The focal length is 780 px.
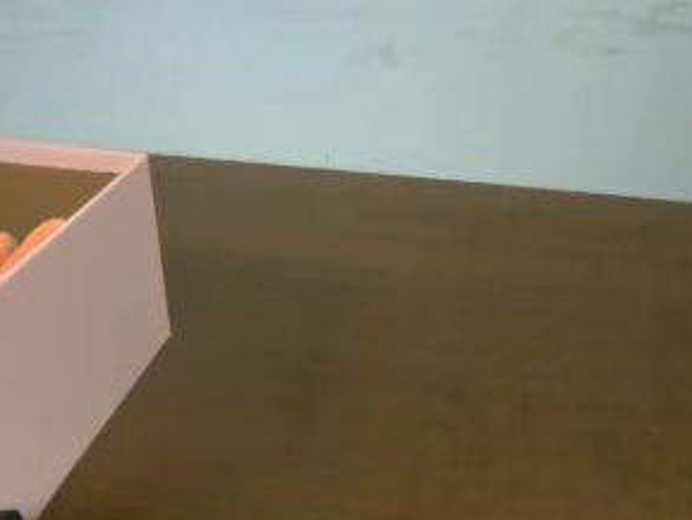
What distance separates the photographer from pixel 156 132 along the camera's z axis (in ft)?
2.126

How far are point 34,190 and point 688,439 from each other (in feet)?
1.135

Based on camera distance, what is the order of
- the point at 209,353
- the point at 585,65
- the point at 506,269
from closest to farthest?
the point at 209,353
the point at 506,269
the point at 585,65

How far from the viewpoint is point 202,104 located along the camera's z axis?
2.061 feet

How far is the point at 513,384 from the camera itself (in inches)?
15.50

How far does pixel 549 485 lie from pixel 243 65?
404 mm

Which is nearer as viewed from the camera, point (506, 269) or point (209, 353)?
point (209, 353)

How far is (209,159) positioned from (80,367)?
1.086 feet

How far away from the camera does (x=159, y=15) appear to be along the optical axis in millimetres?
599

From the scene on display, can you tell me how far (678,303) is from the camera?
46.4cm

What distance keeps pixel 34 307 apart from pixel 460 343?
22.1 cm

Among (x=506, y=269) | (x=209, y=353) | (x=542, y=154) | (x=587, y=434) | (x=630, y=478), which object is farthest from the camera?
(x=542, y=154)

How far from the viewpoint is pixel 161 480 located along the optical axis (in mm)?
338

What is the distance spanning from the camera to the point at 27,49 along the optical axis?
0.633 meters

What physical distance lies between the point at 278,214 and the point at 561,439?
0.275 m

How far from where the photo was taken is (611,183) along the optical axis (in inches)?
23.44

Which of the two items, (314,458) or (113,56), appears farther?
(113,56)

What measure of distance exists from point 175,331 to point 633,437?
9.64 inches

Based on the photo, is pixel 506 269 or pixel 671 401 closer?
pixel 671 401

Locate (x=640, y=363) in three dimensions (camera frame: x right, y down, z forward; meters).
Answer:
(0.161, 0.056, 0.410)

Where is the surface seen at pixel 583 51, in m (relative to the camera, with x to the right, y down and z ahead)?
(0.172, -0.151, 0.552)

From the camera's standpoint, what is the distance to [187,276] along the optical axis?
0.484 meters

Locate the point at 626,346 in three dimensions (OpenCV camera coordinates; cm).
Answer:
(15.8, 4.8, 42.3)
